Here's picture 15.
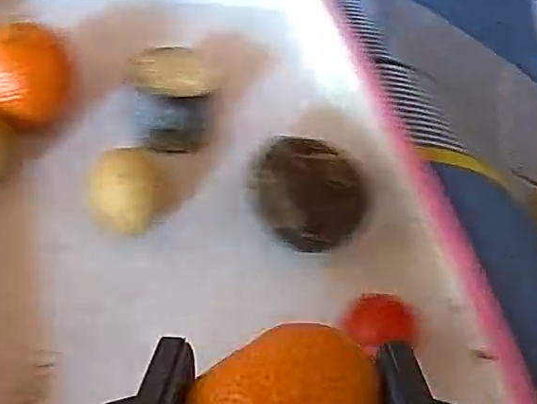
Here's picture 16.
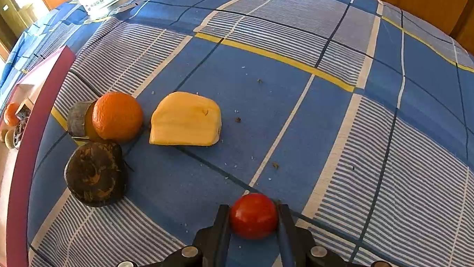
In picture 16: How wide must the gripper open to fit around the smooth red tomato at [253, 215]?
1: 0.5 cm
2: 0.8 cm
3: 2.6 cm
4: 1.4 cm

3

